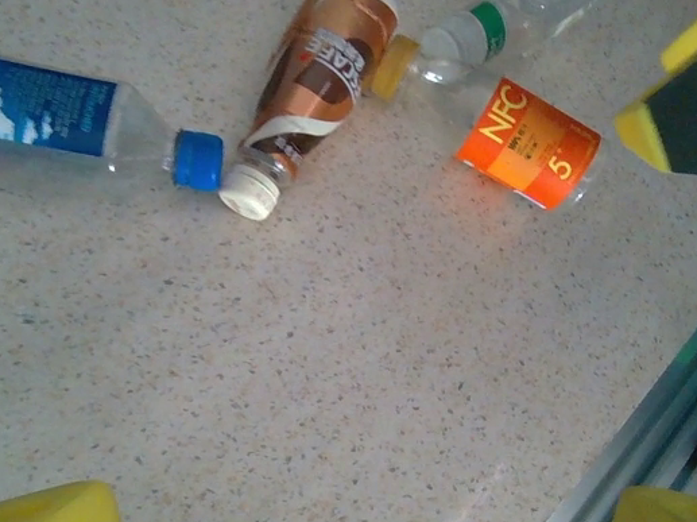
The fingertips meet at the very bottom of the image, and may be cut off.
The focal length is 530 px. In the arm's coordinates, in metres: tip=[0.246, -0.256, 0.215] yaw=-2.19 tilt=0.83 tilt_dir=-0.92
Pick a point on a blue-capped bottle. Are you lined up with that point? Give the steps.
Blue-capped bottle: pixel (22, 126)
Spot straight below the gripper: (248, 496)
Error right in the image: about -0.121 m
Error up in the image: about 0.164 m
Image right, in the arm's axes = (cos(yaw), sin(yaw)) = (cos(-2.19), sin(-2.19)) = (-0.580, -0.814)
Image up, in the arm's axes = (-sin(yaw), cos(yaw)) = (0.814, -0.580)
Move = error right * image right + error up * image up = -0.121 * (-0.580, -0.814) + 0.164 * (0.814, -0.580) = (0.204, 0.003) m
Goal = tip + move = (0.246, -0.256) + (0.204, 0.003) = (0.450, -0.253) m
Length of the move = sqrt(0.204^2 + 0.003^2) = 0.204 m
Lined up (within 0.02 m)? 0.204 >= 0.02, so no
